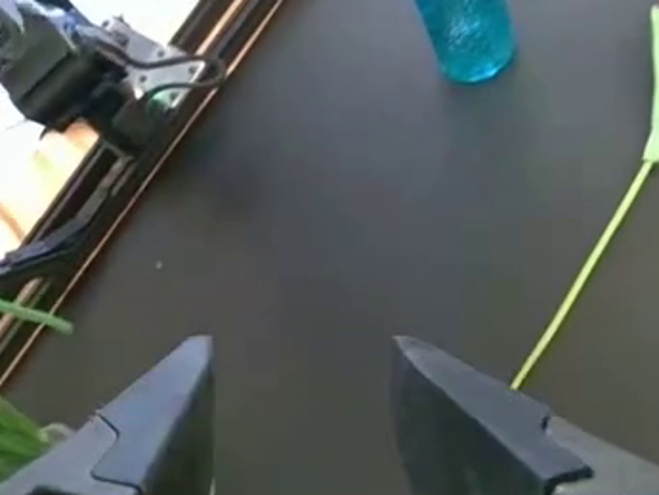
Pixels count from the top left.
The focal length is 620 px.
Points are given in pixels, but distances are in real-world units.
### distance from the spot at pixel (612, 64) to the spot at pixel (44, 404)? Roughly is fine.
~53 cm

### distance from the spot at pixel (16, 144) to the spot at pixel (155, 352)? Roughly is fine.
~36 cm

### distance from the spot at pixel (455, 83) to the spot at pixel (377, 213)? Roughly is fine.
~11 cm

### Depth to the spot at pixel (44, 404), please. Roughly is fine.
~53 cm

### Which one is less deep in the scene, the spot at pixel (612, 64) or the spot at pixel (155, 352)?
the spot at pixel (612, 64)

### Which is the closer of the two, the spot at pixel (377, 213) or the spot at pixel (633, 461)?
the spot at pixel (633, 461)

